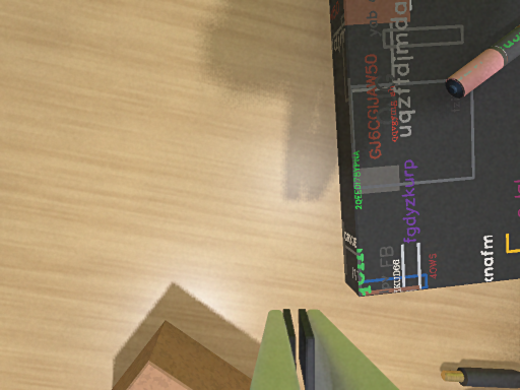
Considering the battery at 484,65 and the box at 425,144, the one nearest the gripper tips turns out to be the box.
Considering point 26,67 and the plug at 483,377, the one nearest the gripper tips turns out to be the plug at 483,377.
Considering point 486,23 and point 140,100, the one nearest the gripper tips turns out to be point 140,100.
